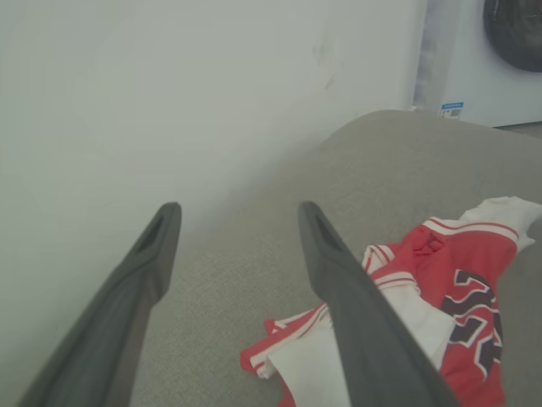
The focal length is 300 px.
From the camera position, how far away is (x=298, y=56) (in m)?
0.621

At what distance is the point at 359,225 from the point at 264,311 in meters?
0.163

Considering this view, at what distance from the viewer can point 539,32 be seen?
874mm

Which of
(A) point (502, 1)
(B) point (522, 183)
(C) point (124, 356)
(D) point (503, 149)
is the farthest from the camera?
(A) point (502, 1)

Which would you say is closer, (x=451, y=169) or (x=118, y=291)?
(x=118, y=291)

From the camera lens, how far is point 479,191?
416mm

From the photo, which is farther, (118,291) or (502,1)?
(502,1)

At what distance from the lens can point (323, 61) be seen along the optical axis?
2.238 ft

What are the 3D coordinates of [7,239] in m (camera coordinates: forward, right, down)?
(0.367, -0.354, 0.050)

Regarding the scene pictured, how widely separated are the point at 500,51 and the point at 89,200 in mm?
1193

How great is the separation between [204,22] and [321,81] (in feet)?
1.107

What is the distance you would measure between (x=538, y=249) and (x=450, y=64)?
0.819 meters

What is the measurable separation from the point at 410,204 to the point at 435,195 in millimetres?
41

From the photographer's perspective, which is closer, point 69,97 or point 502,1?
point 69,97

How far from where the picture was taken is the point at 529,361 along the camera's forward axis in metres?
0.257

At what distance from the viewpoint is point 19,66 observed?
309mm

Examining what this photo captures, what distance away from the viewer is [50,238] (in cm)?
40.5

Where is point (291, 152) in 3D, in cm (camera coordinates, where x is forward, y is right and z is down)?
(72.3, 4.8, -12.5)

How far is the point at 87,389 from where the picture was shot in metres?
0.053

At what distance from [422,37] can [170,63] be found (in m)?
0.913

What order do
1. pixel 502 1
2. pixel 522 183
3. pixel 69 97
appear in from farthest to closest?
pixel 502 1
pixel 522 183
pixel 69 97

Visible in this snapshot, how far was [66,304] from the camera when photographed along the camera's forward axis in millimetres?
458

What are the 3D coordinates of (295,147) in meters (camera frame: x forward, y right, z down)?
(0.729, 0.058, -0.138)
